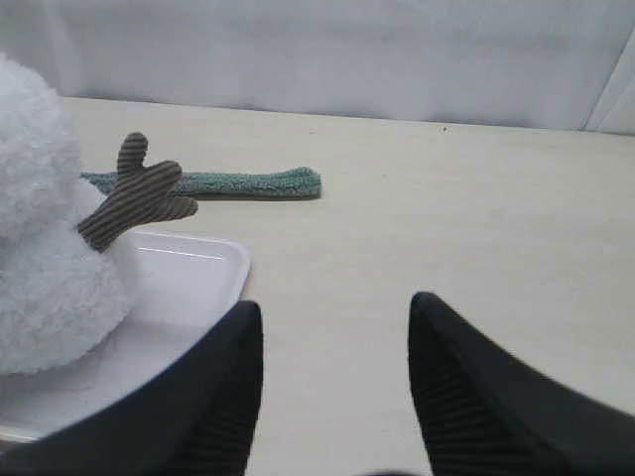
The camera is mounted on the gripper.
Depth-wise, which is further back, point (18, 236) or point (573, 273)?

point (573, 273)

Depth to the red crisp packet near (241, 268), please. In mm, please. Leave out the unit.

not in view

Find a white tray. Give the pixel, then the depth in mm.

(197, 268), 423 mm

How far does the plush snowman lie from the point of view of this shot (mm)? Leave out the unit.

259

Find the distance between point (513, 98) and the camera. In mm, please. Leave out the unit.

690

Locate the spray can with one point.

not in frame

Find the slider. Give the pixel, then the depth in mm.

not visible

